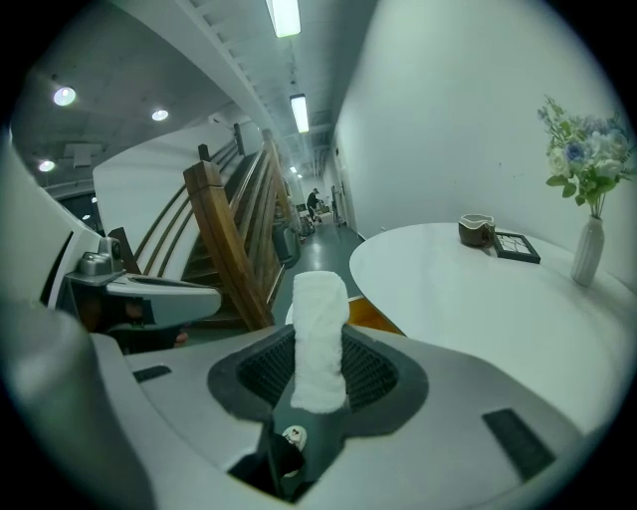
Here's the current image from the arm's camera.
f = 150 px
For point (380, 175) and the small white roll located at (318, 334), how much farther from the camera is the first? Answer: ~1.21 metres
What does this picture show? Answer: A fisheye view from a gripper shows a white rolled item in front of it, with a white table holding a vase of flowers on the right, a wooden staircase on the left and a long corridor behind.
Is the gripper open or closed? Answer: It isn't clear from this view
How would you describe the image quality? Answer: Fisheye distortion, dark corners, slightly soft
